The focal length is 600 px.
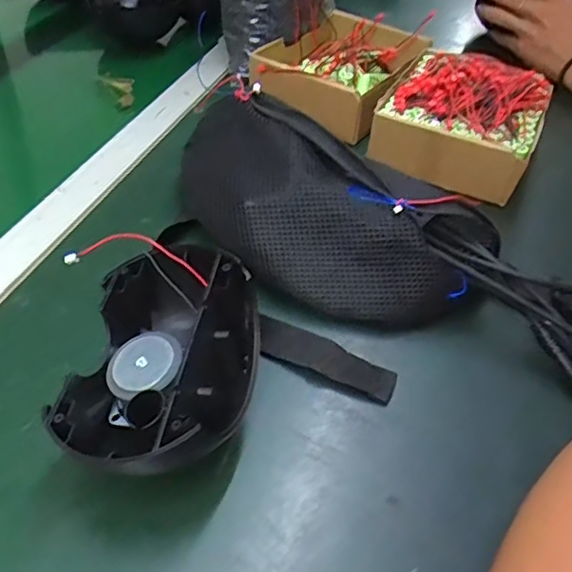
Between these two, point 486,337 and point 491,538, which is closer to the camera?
point 491,538

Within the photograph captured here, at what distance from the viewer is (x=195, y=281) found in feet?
1.17

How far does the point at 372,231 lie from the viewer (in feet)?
1.37

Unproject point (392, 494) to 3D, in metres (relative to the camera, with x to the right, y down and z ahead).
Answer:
(0.061, 0.119, 0.341)

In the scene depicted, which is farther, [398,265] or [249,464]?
[398,265]

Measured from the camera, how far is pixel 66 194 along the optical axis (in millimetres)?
506

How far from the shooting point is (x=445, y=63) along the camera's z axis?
551 millimetres

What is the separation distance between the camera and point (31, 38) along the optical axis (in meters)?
0.85

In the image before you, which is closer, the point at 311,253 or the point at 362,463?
the point at 362,463

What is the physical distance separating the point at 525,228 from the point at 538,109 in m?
0.10

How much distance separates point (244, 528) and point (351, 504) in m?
0.06

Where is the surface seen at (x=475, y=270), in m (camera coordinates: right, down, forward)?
(0.132, -0.011, 0.416)

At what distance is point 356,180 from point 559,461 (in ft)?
0.73

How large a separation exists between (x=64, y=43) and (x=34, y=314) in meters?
0.56

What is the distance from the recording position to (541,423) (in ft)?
1.27

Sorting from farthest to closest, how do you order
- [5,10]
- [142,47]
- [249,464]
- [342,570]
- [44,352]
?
[5,10] → [142,47] → [44,352] → [249,464] → [342,570]

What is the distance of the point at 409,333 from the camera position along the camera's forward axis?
41.8cm

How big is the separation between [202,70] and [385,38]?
21.3 cm

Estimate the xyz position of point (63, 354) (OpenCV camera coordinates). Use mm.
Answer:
(-148, 46, 398)

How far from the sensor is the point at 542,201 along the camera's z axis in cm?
53.2

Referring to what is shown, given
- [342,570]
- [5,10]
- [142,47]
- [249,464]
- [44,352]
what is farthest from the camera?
[5,10]

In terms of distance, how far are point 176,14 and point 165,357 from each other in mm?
542

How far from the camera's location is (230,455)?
0.35 meters
